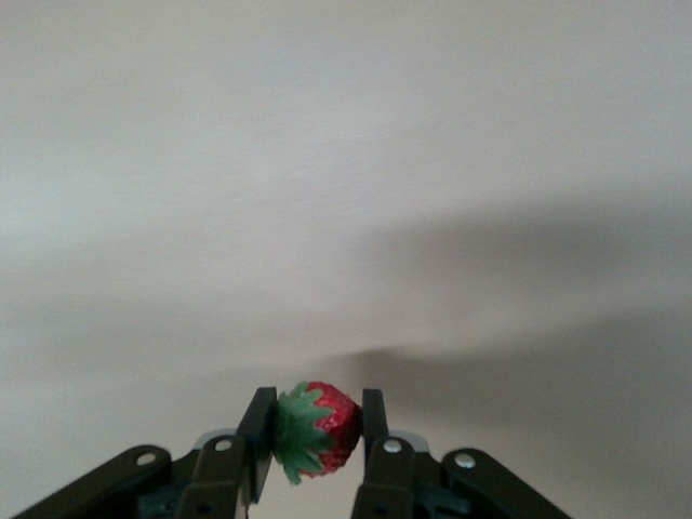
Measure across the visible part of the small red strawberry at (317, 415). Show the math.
Physical span: about 3.0 cm
Opposite edges: (317, 382), (317, 475)
Span in pixels = 475 - 382 = 93 px
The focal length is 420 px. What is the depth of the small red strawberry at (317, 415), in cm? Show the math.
Distance from the camera = focal length * physical span / span in pixels = 420 * 3.0 / 93 = 13.5 cm
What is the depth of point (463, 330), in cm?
19.2
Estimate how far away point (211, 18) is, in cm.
19.3
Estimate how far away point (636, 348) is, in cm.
17.9
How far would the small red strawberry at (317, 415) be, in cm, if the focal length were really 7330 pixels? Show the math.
Distance from the camera = focal length * physical span / span in pixels = 7330 * 3.0 / 93 = 236.5 cm
